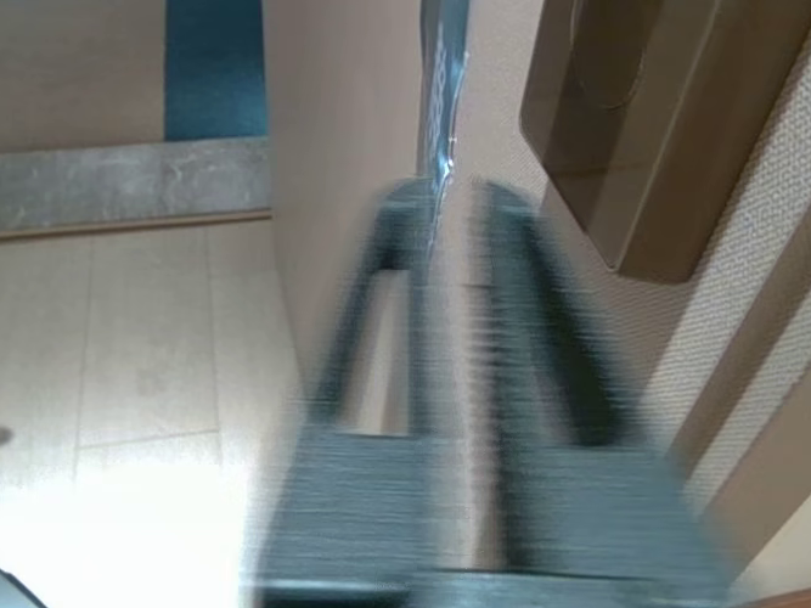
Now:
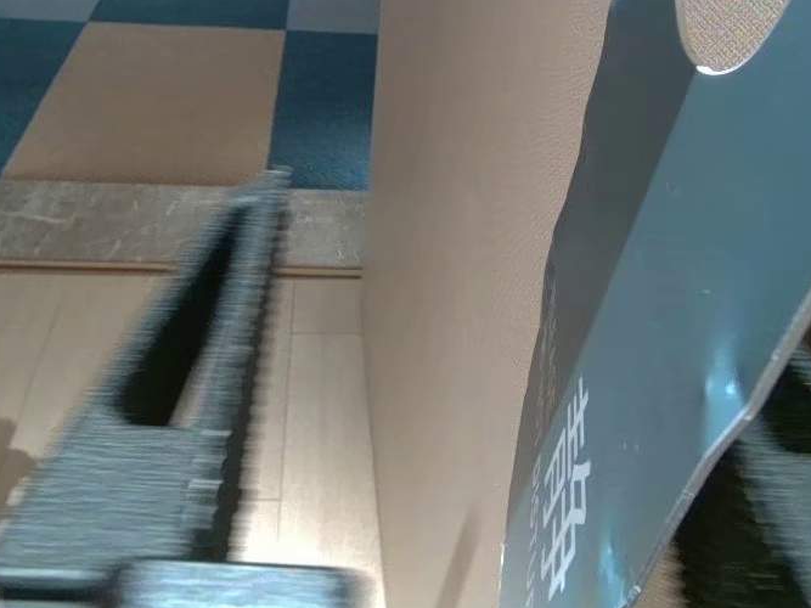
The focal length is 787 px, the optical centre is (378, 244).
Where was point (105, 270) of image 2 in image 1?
[12, 239]
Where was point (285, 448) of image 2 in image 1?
[216, 382]
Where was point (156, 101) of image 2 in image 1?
[41, 69]
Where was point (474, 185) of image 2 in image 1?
[365, 68]
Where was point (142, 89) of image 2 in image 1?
[25, 58]
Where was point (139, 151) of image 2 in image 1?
[30, 120]
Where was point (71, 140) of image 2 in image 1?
out of view
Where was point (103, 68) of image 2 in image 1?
out of view
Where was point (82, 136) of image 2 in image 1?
out of view
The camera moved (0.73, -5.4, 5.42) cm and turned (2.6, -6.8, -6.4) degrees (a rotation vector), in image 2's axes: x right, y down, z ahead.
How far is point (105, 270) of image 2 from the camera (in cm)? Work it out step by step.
Match in image 1: (12, 239)
Lens distortion: small
Without the rotation = (12, 239) rotated by (-2.6, 6.8, 6.4) degrees = (121, 240)
Parallax in y = 240 - 270 = -30 px
Pixels from centre = 240 - 244 = -4 px
Depth = (focal length * move down - pixels from centre * move ahead) / parallax = (787 * (-5.4) - (-4) * 5.42) / (-30) = (-4249.8 - (-21.68)) / (-30) = -4228.12 / (-30) = 140.9 cm
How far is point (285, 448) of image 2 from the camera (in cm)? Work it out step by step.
Match in image 1: (216, 382)
Lens distortion: small
Without the rotation = (216, 382) rotated by (-2.6, 6.8, 6.4) degrees = (294, 403)
Parallax in y = 403 - 448 = -45 px
Pixels from centre = 403 - 244 = 159 px
Depth = (focal length * move down - pixels from centre * move ahead) / parallax = (787 * (-5.4) - 159 * 5.42) / (-45) = (-4249.8 - 861.78) / (-45) = -5111.58 / (-45) = 113.6 cm
